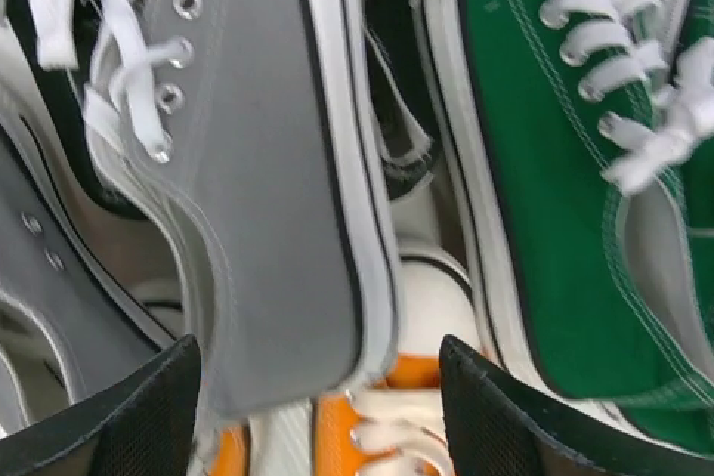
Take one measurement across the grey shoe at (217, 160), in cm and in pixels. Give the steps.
Physical span ≈ 9.3 cm
Edge pixels: (103, 177), (374, 139)
Span in the image = √((374 − 103)² + (177 − 139)²) = 274 px
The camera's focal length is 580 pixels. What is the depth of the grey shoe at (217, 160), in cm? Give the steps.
Depth = focal length × physical span / span in the image = 580 × 9.3 / 274 = 19.7 cm
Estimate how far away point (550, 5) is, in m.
0.215
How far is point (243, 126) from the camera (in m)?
0.188
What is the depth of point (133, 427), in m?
0.097
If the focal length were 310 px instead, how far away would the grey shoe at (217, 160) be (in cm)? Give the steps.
Depth = focal length × physical span / span in the image = 310 × 9.3 / 274 = 10.5 cm
